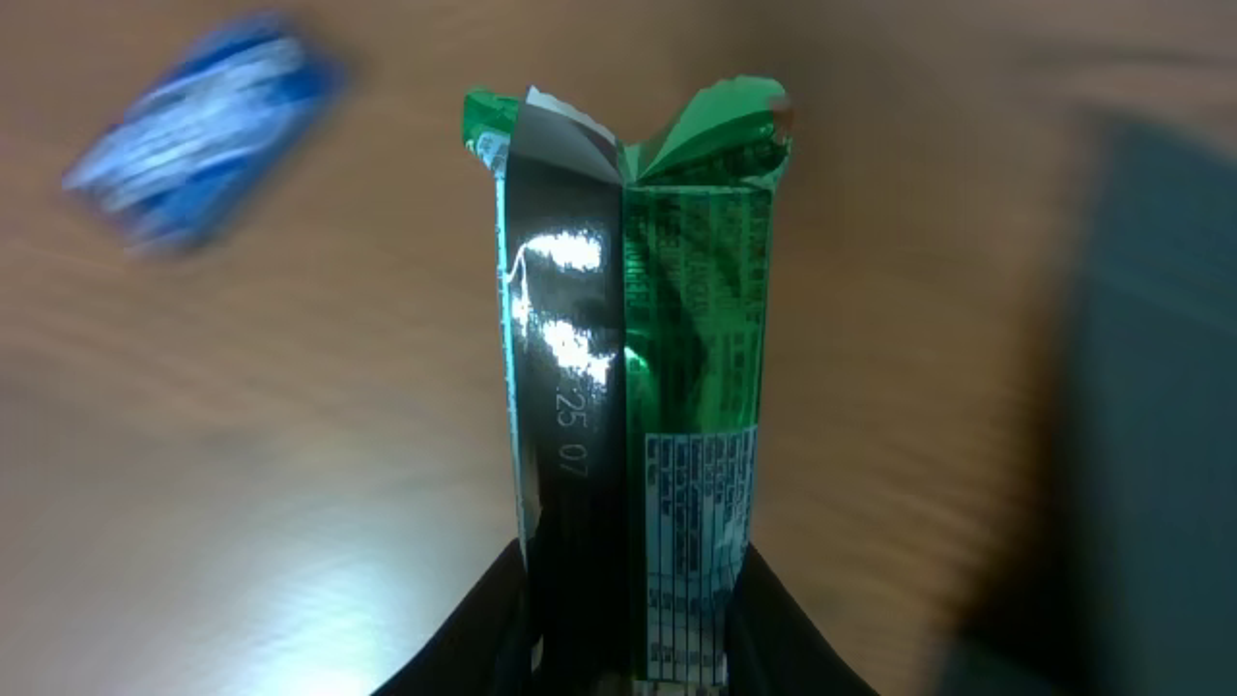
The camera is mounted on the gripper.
object length the blue packet at [165, 174]: 94 millimeters
the blue packet at [165, 174] width estimate: 49 millimeters
the blue packet at [165, 174] camera depth: 222 millimeters
